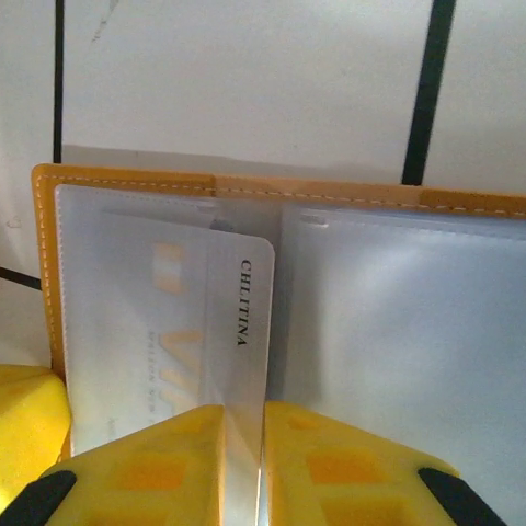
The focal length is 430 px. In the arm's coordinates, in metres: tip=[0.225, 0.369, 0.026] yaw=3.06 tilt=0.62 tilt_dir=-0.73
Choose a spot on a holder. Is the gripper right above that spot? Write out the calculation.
Holder: at (158, 181)
Spot straight below the gripper: (256, 415)
Error right in the image ≈ -0.026 m
Error up in the image ≈ 0.054 m
Image right, in the arm's axes = (cos(yaw), sin(yaw)) = (cos(3.06), sin(3.06)) = (-0.997, 0.082)
Image up, in the arm's axes = (-sin(yaw), cos(yaw)) = (-0.082, -0.997)
Move = error right * image right + error up * image up = -0.026 * (-0.997, 0.082) + 0.054 * (-0.082, -0.997) = (0.021, -0.056) m
New position = tip + move = (0.225, 0.369) + (0.021, -0.056) = (0.246, 0.313) m
Length of the move = sqrt(0.021^2 + (-0.056)^2) = 0.060 m
Lined up (within 0.02 m)? 0.060 >= 0.02, so no
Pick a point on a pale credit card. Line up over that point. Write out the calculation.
Pale credit card: at (213, 318)
Spot straight below the gripper: (256, 415)
Error right in the image ≈ -0.010 m
Error up in the image ≈ 0.021 m
Image right, in the arm's axes = (cos(yaw), sin(yaw)) = (cos(3.06), sin(3.06)) = (-0.997, 0.082)
Image up, in the arm's axes = (-sin(yaw), cos(yaw)) = (-0.082, -0.997)
Move = error right * image right + error up * image up = -0.010 * (-0.997, 0.082) + 0.021 * (-0.082, -0.997) = (0.008, -0.022) m
New position = tip + move = (0.225, 0.369) + (0.008, -0.022) = (0.233, 0.347) m
Length of the move = sqrt(0.008^2 + (-0.022)^2) = 0.023 m
Already lined up (within 0.02 m)? 0.023 >= 0.02, so no
